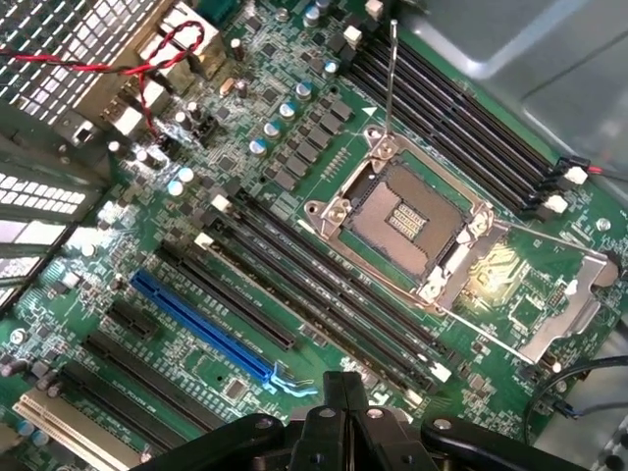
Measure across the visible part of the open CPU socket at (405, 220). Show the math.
True size ≈ 8.5 cm
Edges: (349, 176), (467, 269)
Size in the image = √((467 − 349)² + (269 − 176)²) = 150 px
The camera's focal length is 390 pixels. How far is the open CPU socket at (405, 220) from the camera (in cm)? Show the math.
Distance = focal length × true size / size in the image = 390 × 8.5 / 150 = 22.1 cm
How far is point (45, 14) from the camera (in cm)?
13.5
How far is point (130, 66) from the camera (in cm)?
18.9
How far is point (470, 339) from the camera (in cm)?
22.7
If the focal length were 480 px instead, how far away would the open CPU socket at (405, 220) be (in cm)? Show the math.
Distance = focal length × true size / size in the image = 480 × 8.5 / 150 = 27.2 cm
